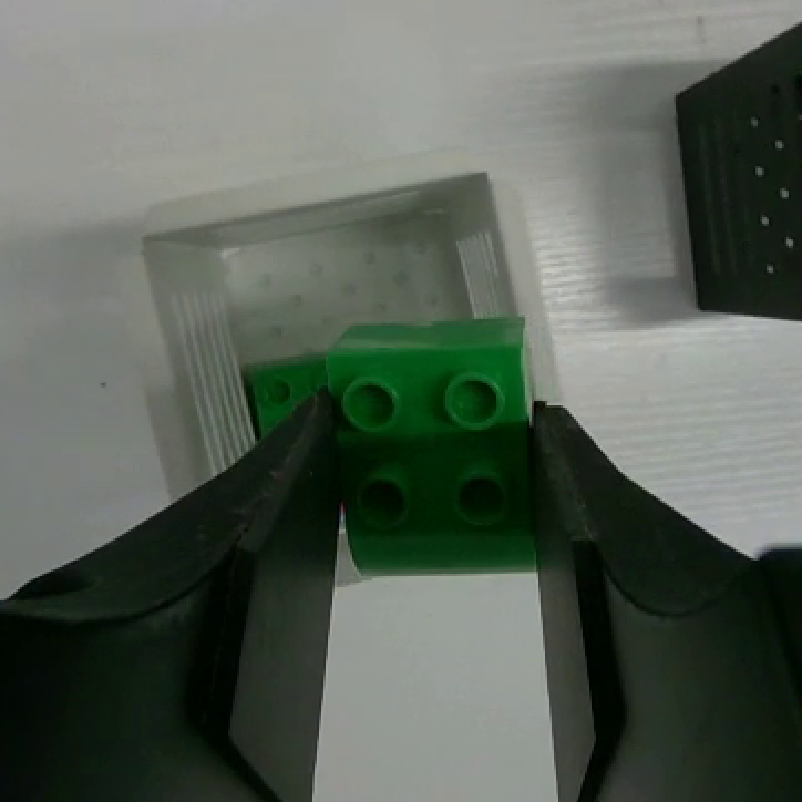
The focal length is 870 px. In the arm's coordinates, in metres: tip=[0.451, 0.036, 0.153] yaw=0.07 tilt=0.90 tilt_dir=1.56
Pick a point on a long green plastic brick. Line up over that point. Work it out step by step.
Long green plastic brick: pixel (433, 395)
Where the gripper would land: (438, 421)
Gap right in the picture: about -0.002 m
Gap up in the picture: about 0.005 m
Picture right, in the arm's axes = (cos(yaw), sin(yaw)) = (cos(0.07), sin(0.07)) = (0.998, 0.070)
Picture up, in the arm's axes = (-sin(yaw), cos(yaw)) = (-0.070, 0.998)
Move = gap right * picture right + gap up * picture up = -0.002 * (0.998, 0.070) + 0.005 * (-0.070, 0.998) = (-0.002, 0.005) m
New position = tip + move = (0.451, 0.036) + (-0.002, 0.005) = (0.449, 0.041) m
Distance to move = sqrt((-0.002)^2 + 0.005^2) = 0.005 m
Already lined up (within 0.02 m)? 0.005 < 0.02, so yes
